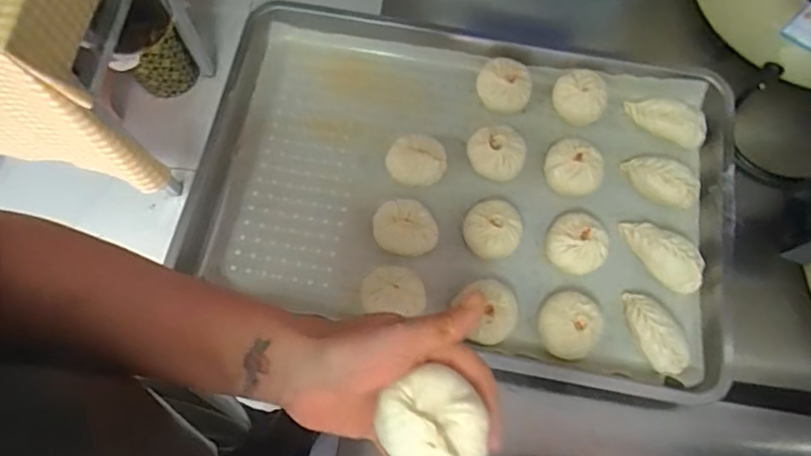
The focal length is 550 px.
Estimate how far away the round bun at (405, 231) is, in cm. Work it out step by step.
Endpoints: (372, 228), (438, 228)
Actual size: about 7.3 cm
Size in the image = 438 - 372 = 66 px
Depth = focal length * actual size / size in the image = 550 * 7.3 / 66 = 60.8 cm
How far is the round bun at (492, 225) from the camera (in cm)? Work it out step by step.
Endpoints: (462, 229), (523, 229)
Actual size: about 6.9 cm
Size in the image = 523 - 462 = 61 px
Depth = focal length * actual size / size in the image = 550 * 6.9 / 61 = 62.2 cm
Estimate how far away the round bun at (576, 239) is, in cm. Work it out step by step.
Endpoints: (544, 243), (609, 243)
Actual size: about 7.2 cm
Size in the image = 609 - 544 = 65 px
Depth = focal length * actual size / size in the image = 550 * 7.2 / 65 = 60.9 cm
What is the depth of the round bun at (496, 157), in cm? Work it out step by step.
Endpoints: (466, 151), (527, 151)
Actual size: about 7.1 cm
Size in the image = 527 - 466 = 61 px
Depth = focal length * actual size / size in the image = 550 * 7.1 / 61 = 64.0 cm
